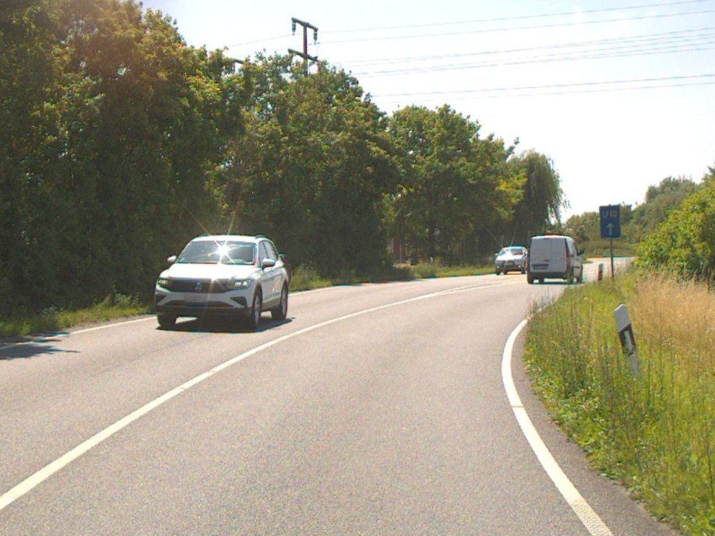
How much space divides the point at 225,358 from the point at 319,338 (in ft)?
12.7

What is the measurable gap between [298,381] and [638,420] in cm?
598

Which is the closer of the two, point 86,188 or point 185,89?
point 86,188

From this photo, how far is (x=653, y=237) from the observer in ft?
100

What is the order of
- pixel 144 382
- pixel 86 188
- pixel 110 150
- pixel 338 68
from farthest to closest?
pixel 338 68, pixel 110 150, pixel 86 188, pixel 144 382

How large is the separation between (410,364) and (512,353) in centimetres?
240

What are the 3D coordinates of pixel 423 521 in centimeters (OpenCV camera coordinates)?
(38, 138, 715)

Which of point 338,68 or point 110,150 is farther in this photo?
point 338,68

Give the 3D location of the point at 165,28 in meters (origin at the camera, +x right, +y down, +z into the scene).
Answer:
(-5.11, -6.07, 32.97)

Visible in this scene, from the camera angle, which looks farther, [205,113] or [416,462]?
[205,113]

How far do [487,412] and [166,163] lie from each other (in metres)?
26.0

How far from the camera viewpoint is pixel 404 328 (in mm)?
23765

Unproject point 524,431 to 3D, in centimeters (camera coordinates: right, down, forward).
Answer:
(145, 136, 1093)

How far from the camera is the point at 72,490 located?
7931 mm

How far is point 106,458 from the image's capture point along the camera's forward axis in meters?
9.05

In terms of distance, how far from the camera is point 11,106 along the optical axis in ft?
80.4

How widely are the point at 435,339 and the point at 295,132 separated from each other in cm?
2786

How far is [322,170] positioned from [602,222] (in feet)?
50.1

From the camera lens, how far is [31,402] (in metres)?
12.0

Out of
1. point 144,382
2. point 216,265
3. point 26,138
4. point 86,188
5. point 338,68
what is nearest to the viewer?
point 144,382

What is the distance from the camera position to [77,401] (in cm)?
1219

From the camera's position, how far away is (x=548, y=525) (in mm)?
7132

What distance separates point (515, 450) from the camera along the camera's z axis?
9871mm
